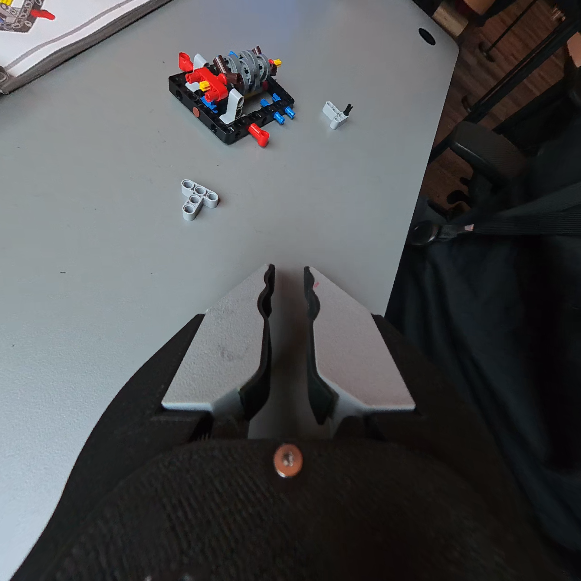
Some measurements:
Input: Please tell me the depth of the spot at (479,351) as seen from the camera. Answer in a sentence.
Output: The distance between the lens and the spot at (479,351) is 21.4 centimetres.
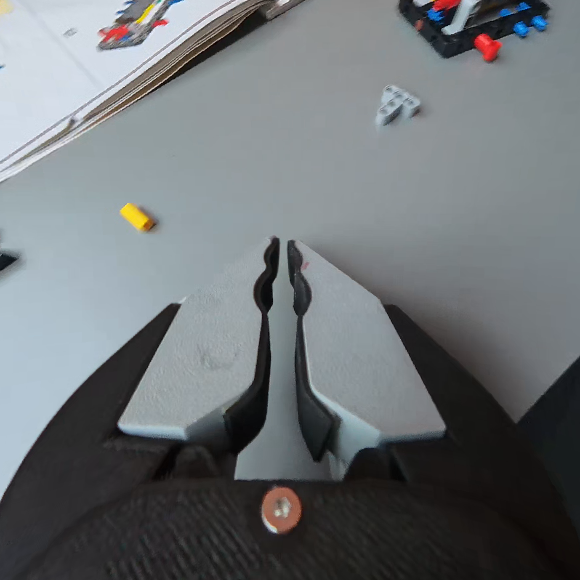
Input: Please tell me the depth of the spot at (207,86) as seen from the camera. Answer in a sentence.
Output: The distance between the lens and the spot at (207,86) is 20.9 centimetres.
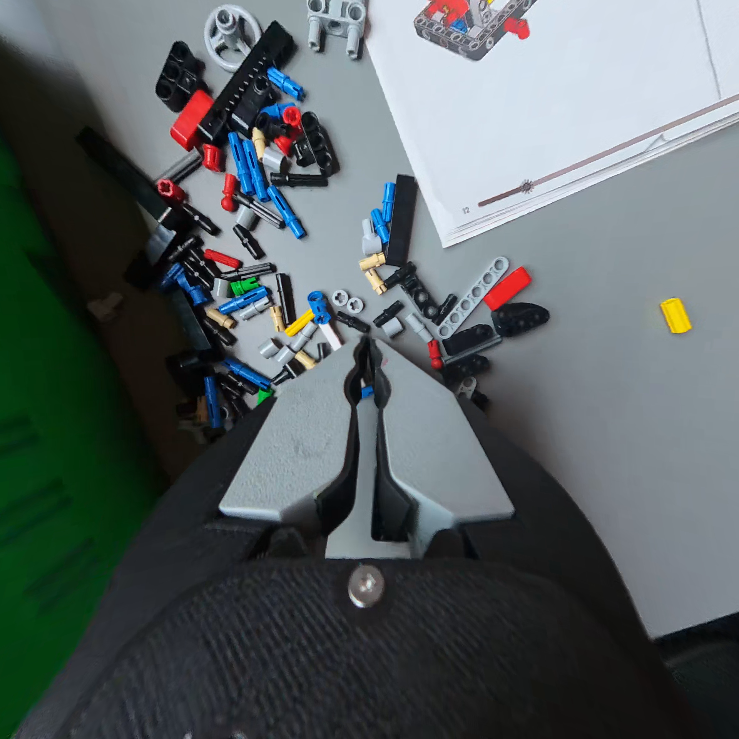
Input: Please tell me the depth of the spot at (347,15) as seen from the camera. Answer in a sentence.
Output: The distance between the lens and the spot at (347,15) is 12.5 centimetres.
